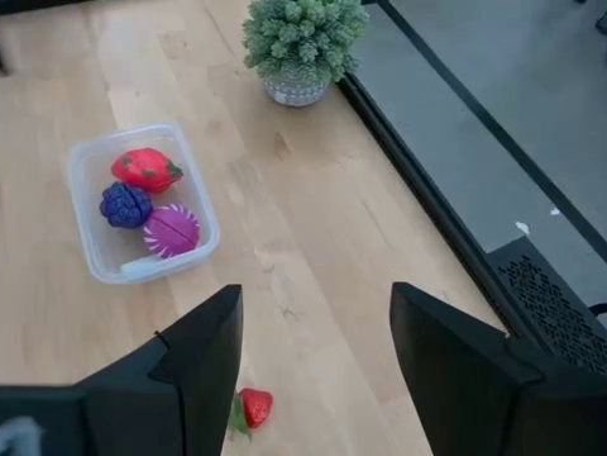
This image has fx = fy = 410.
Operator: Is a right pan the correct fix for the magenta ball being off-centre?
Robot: No
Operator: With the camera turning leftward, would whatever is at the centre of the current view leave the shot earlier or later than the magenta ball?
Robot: Earlier
